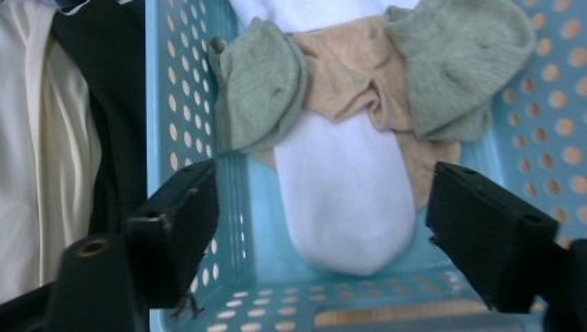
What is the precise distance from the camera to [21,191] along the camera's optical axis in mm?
197

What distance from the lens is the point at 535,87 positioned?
0.169 m

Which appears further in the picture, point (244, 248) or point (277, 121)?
point (244, 248)

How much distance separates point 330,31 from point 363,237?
0.143 m

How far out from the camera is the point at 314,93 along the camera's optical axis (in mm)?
192

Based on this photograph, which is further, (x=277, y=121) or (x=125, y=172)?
(x=125, y=172)

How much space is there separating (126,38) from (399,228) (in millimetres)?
259

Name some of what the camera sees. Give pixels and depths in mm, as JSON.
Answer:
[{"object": "socks", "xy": [346, 201], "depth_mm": 182}, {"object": "basket", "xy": [187, 83], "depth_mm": 172}]

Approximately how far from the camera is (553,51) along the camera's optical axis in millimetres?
156

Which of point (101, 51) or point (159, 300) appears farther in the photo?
point (101, 51)

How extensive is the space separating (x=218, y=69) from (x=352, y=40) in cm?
9.4

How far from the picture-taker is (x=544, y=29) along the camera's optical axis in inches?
6.30

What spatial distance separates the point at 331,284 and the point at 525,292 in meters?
0.129

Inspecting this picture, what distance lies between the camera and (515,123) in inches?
7.31

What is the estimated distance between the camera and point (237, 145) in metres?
0.194

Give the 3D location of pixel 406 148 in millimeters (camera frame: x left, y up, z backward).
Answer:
(-75, 12, -197)

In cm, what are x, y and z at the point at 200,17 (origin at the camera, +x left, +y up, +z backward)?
(6.3, 10.2, -20.4)

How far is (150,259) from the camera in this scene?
2.55 inches
